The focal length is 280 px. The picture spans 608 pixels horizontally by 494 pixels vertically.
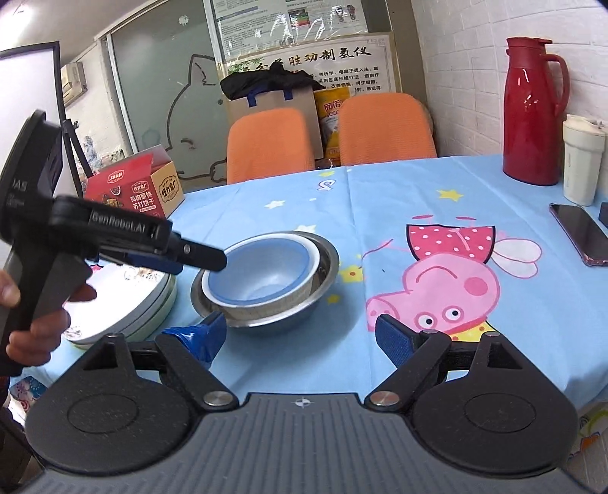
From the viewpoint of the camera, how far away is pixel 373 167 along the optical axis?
2.013ft

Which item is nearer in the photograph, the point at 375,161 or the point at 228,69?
the point at 375,161

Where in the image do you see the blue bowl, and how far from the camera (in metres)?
(258,274), 0.300 metres

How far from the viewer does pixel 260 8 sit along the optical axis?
3.656 ft

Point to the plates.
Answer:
[125,311]

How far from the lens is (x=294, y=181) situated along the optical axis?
62.0cm

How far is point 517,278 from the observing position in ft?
0.786

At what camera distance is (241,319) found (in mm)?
194

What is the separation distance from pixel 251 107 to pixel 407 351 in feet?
4.602

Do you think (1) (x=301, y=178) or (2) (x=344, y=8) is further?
(2) (x=344, y=8)

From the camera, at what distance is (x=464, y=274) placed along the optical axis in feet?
0.877

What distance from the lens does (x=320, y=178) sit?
0.609 metres

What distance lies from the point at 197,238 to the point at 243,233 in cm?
8.8

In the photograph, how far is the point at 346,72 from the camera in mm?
1285

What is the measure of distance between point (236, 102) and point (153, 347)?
4.699 ft

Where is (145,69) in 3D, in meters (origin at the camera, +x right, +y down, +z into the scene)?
(-1.031, -1.152, 1.358)

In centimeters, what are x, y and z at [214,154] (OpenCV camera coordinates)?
(-56.5, -57.7, 165.3)

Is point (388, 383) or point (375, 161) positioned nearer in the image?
point (388, 383)

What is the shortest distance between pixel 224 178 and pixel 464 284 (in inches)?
66.21
